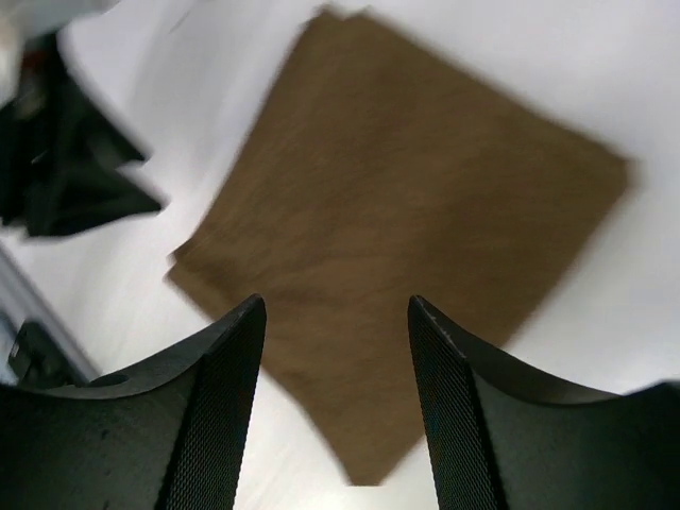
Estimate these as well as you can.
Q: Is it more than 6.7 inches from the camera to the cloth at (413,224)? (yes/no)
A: Yes
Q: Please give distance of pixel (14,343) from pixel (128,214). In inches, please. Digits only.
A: 12.5
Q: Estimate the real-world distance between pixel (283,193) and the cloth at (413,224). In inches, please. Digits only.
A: 4.1
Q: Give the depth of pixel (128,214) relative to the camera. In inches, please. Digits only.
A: 10.9
